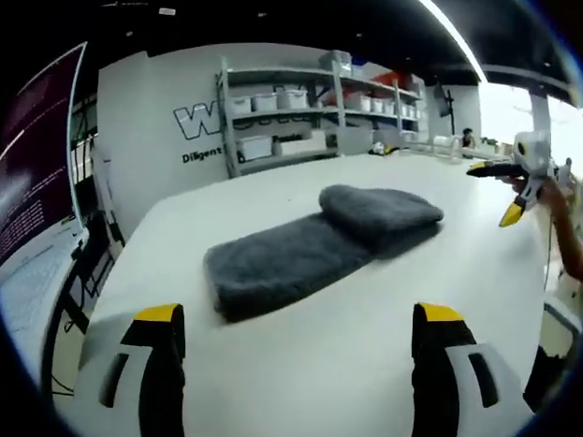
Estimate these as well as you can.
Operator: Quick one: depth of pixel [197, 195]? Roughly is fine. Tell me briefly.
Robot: Pixel [197, 195] lies at roughly 0.8 m from the camera.
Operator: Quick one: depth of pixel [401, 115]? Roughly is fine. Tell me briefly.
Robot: Pixel [401, 115] lies at roughly 3.0 m from the camera.
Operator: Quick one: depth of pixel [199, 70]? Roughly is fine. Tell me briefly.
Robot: Pixel [199, 70] lies at roughly 1.9 m from the camera.
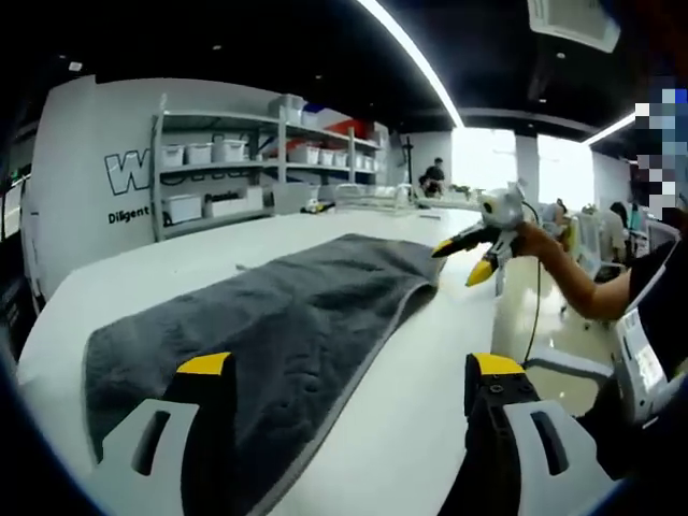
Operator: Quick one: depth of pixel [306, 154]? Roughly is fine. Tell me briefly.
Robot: Pixel [306, 154] lies at roughly 2.9 m from the camera.
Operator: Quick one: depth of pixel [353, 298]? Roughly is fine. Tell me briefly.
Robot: Pixel [353, 298] lies at roughly 0.3 m from the camera.
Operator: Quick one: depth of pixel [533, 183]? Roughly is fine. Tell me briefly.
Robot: Pixel [533, 183] lies at roughly 4.0 m from the camera.
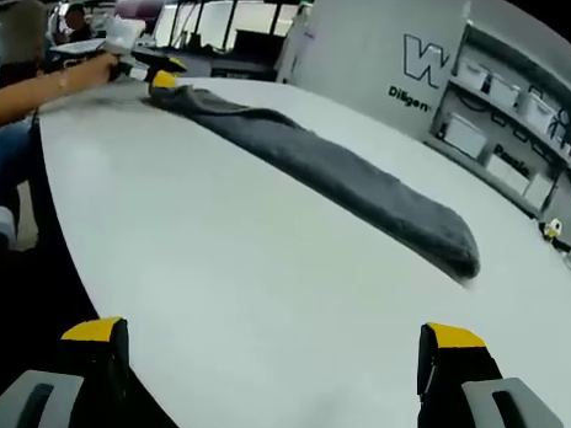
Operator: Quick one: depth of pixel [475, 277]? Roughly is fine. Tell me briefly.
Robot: Pixel [475, 277] lies at roughly 0.3 m from the camera.
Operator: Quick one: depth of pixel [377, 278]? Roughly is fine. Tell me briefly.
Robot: Pixel [377, 278] lies at roughly 0.2 m from the camera.
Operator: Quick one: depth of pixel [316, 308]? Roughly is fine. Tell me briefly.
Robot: Pixel [316, 308] lies at roughly 0.2 m from the camera.
